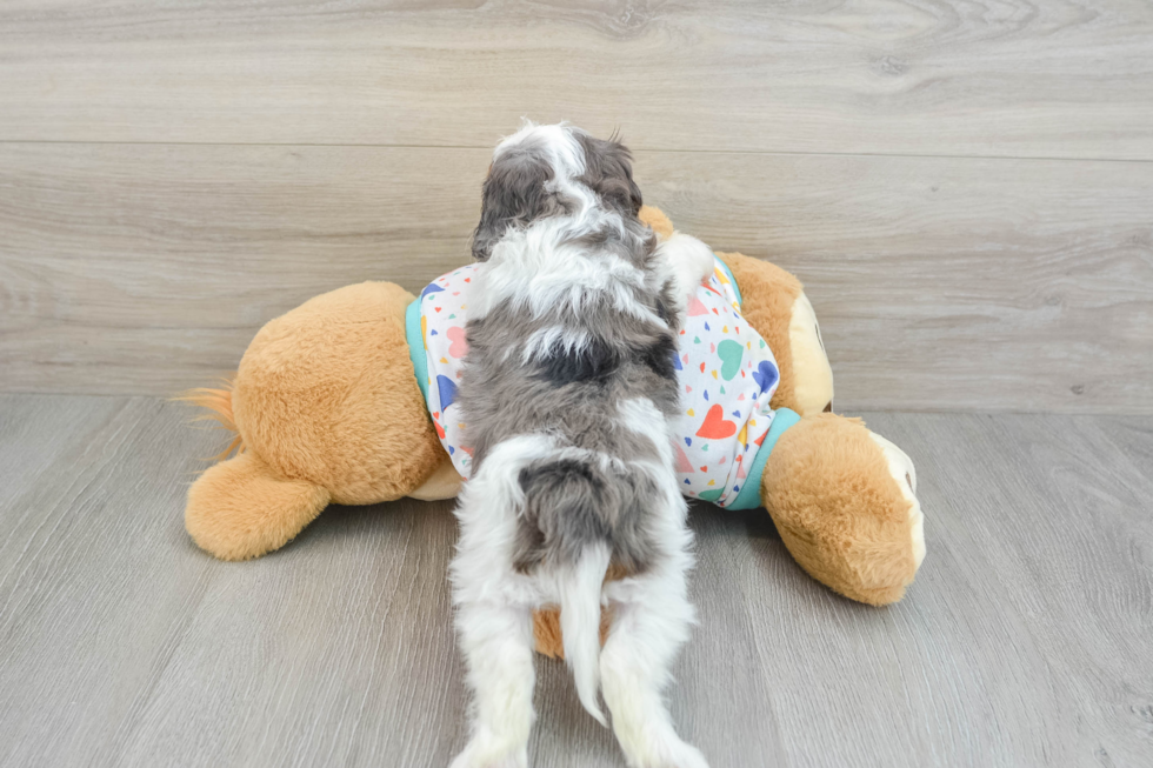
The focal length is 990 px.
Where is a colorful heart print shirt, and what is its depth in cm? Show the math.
Pixel: (702, 379)
Endpoints: (410, 340), (794, 414)
Span in pixels = √((794 - 410)² + (414 - 340)²) = 391 px
Actual span ≈ 26.0 cm
Distance = focal length · actual span / span in pixels = 990 · 26.0 / 391 = 65.8 cm
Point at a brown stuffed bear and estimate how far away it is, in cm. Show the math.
Pixel: (391, 448)
Endpoints: (191, 395), (908, 466)
Span in pixels = √((908 - 191)² + (466 - 395)²) = 721 px
Actual span ≈ 49.0 cm
Distance = focal length · actual span / span in pixels = 990 · 49.0 / 721 = 67.3 cm
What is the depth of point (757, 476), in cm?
66.2
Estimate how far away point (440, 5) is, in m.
0.709
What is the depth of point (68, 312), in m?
0.823
